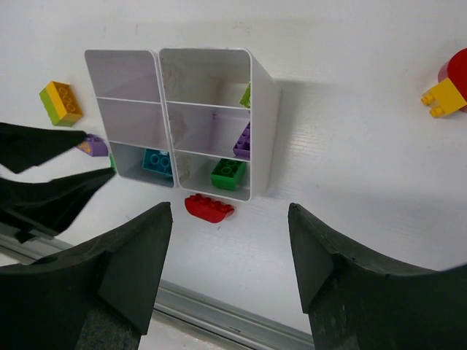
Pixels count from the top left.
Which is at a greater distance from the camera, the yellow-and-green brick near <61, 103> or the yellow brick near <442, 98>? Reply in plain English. From the camera's viewpoint, the farther of the yellow-and-green brick near <61, 103> and the yellow brick near <442, 98> is the yellow-and-green brick.
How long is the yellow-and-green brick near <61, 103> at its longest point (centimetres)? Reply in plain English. Based on the photo, the length of the yellow-and-green brick near <61, 103> is estimated at 7.5 cm.
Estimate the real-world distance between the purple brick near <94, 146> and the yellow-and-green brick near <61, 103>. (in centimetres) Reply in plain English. From the purple brick near <94, 146> to the yellow-and-green brick near <61, 103> it is 9.2 cm.
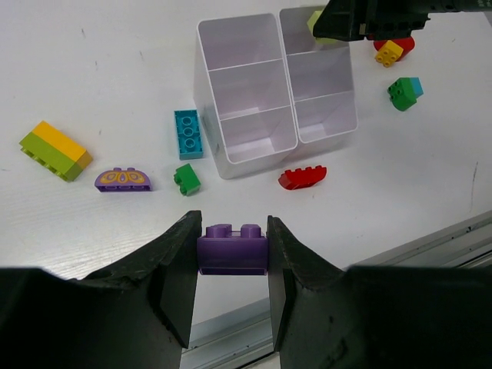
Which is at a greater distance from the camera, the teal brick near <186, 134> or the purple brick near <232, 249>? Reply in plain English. From the camera's viewpoint, the farther of the teal brick near <186, 134> and the purple brick near <232, 249> is the teal brick.
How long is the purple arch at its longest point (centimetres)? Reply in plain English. Based on the photo, the length of the purple arch is estimated at 6.1 cm.
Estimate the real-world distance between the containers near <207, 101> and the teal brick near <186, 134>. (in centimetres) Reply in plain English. From the containers to the teal brick near <186, 134> it is 7.6 cm.
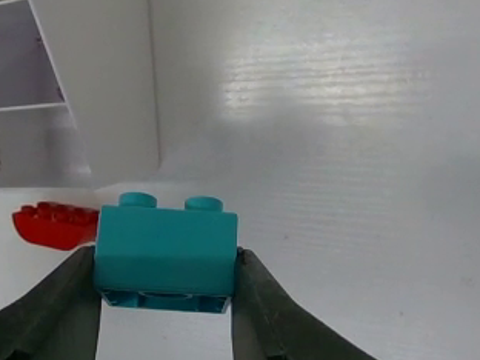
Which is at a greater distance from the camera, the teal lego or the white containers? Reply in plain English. From the camera's viewpoint, the farther of the teal lego and the white containers is the white containers.
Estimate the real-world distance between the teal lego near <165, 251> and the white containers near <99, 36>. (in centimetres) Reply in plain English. From the teal lego to the white containers it is 22.1 cm.
